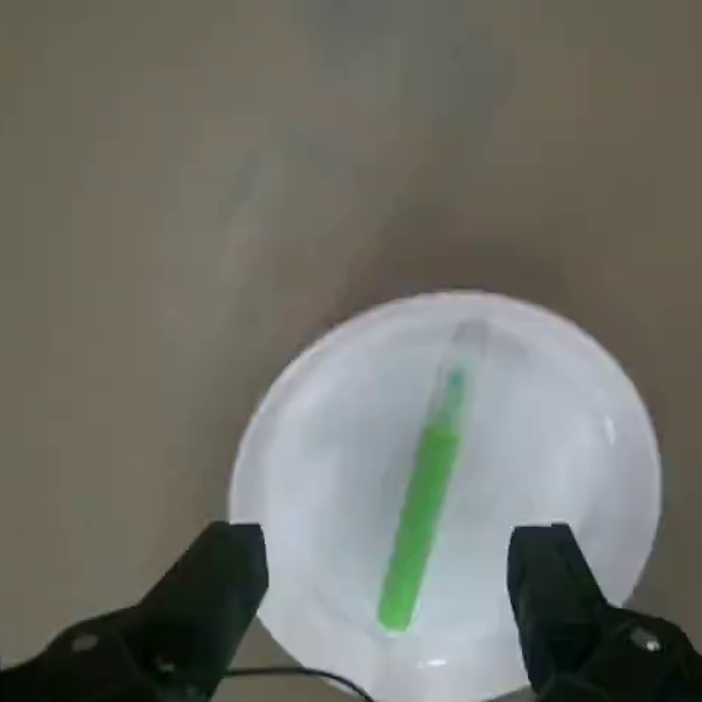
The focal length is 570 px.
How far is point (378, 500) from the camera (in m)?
0.245
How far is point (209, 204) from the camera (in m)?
0.221
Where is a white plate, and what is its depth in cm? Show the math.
Location: (584, 424)
Opposite edges: (274, 635), (609, 355)
Span in the image = sqrt((609 - 274)^2 + (635 - 355)^2) = 437 px
True span ≈ 18.7 cm
Distance from the camera = focal length * true span / span in the image = 570 * 18.7 / 437 = 24.4 cm
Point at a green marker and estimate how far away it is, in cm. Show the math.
Location: (424, 512)
Opposite edges: (392, 631), (459, 366)
Span in the image = sqrt((459 - 392)^2 + (631 - 366)^2) = 273 px
True span ≈ 12.5 cm
Distance from the camera = focal length * true span / span in the image = 570 * 12.5 / 273 = 26.1 cm
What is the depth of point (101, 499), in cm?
23.4
